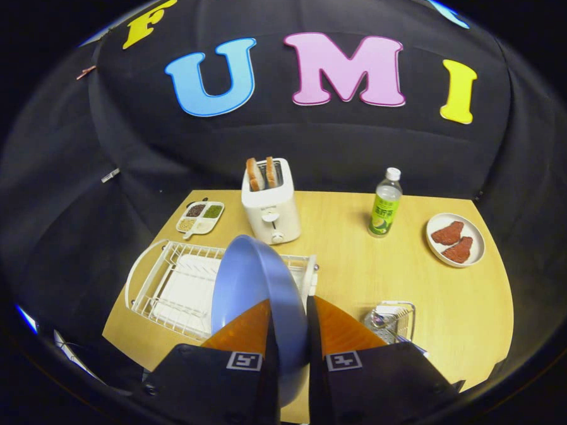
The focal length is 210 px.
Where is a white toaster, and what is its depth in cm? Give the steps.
Position in the image: (270, 206)
Edges: (244, 206), (293, 197)
Span in pixels = sqrt((293 - 244)^2 + (206 - 197)^2) = 50 px
True span ≈ 11.1 cm
Depth = focal length * true span / span in pixels = 210 * 11.1 / 50 = 46.6 cm
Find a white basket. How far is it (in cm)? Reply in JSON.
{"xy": [172, 301], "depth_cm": 40.3}
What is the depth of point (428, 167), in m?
0.66
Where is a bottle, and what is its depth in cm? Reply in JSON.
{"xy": [388, 189], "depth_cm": 42.4}
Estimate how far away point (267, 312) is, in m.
0.11
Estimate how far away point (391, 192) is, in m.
0.42
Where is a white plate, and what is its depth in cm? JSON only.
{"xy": [441, 220], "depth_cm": 51.1}
